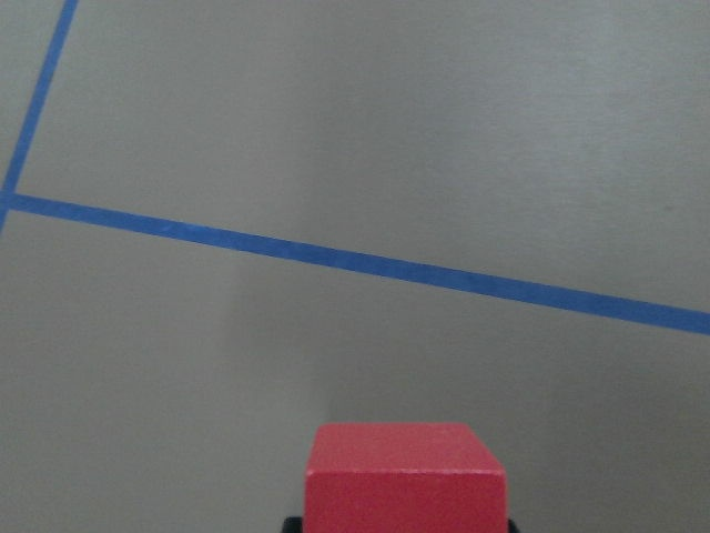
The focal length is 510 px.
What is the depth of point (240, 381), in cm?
26.3
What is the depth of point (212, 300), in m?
0.275
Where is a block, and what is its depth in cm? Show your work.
Location: (378, 478)
Edges: (306, 478), (505, 478)
Size in pixels = 505 - 306 = 199 px
Real size ≈ 5.1 cm
Distance = focal length × real size / size in pixels = 510 × 5.1 / 199 = 13.1 cm
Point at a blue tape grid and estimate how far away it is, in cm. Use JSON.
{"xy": [647, 313], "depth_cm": 23.7}
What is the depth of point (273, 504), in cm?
24.6
